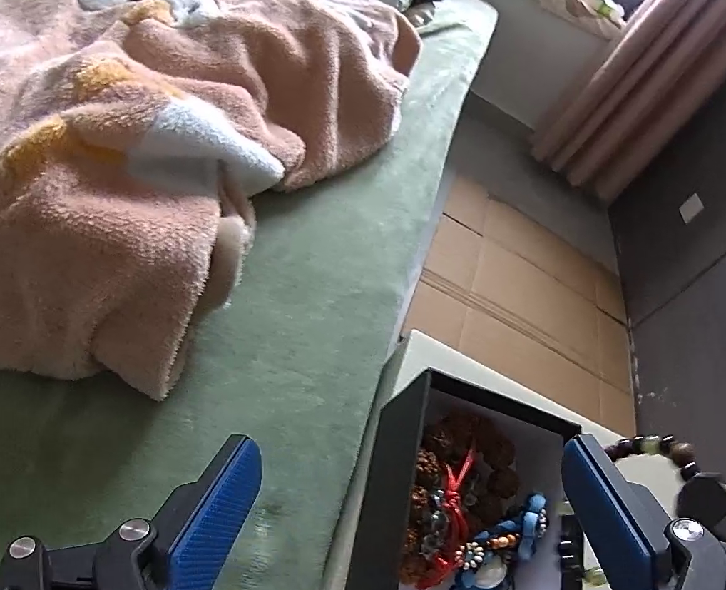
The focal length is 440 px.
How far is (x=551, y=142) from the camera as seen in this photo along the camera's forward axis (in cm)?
140.9

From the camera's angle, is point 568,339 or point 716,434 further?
point 568,339

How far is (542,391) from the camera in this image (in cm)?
91.2

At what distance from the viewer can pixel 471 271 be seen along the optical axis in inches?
41.56

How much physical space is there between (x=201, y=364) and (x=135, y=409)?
45 mm

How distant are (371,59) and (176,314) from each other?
31.2 centimetres

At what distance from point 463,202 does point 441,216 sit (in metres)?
0.123

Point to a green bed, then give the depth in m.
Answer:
(49, 430), 0.171 m

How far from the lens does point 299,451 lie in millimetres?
219

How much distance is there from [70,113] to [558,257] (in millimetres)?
1311

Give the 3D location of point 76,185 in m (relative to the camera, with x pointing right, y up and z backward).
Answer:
(-0.128, 0.050, -0.161)

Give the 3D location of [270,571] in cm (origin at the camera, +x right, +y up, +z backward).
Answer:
(-4.7, -13.0, -17.7)

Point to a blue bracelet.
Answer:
[498, 551]

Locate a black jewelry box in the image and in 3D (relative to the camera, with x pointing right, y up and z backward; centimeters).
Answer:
(391, 501), at (1.1, -9.0, -17.6)

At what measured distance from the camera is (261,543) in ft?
0.603

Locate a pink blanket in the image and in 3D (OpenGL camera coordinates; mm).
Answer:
(85,166), at (-128, 60, -166)

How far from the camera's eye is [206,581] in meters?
0.073

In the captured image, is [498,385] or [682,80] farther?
[682,80]

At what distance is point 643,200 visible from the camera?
1.376 meters

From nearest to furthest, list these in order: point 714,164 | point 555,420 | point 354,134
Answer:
point 555,420, point 354,134, point 714,164

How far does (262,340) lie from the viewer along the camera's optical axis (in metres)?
0.248
